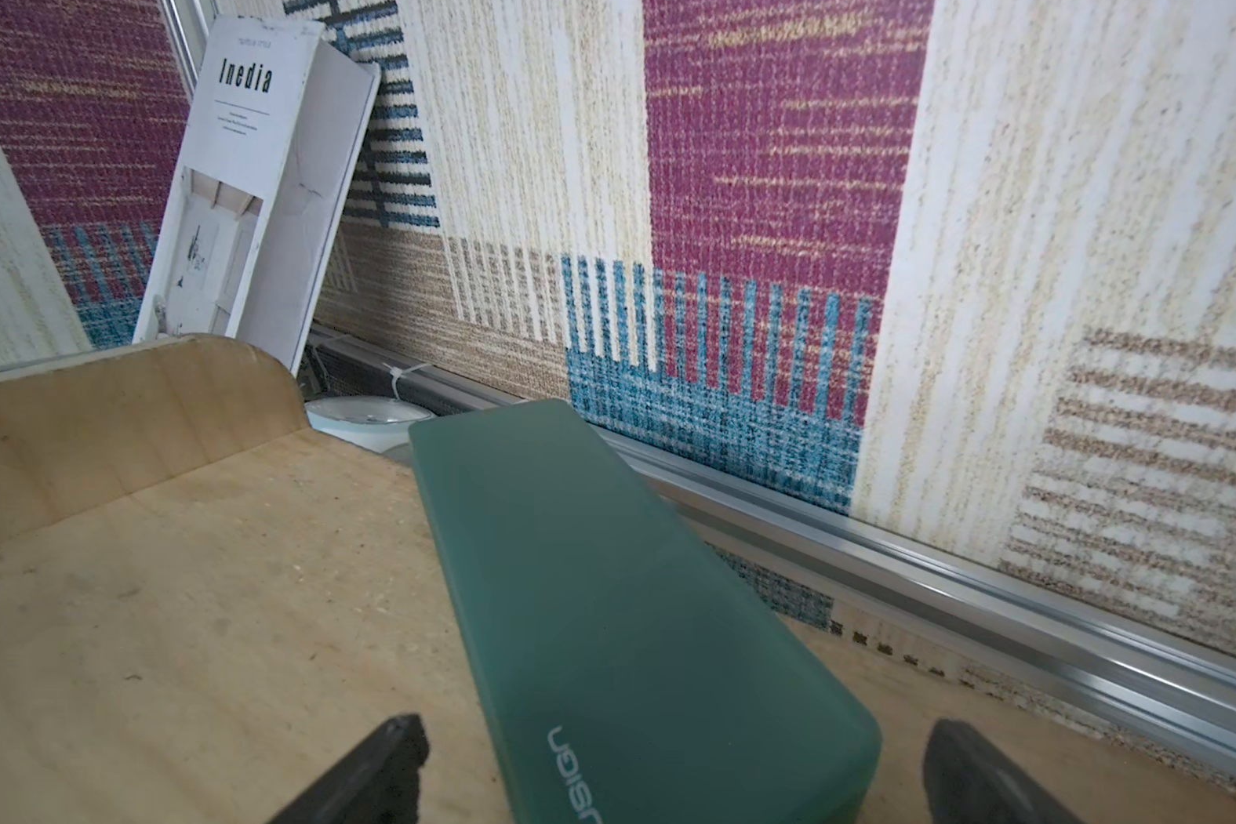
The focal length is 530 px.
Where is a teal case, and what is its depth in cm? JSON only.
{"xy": [687, 747], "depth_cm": 10.6}
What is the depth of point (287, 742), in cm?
13.1
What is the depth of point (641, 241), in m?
0.31
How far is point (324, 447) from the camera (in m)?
0.26
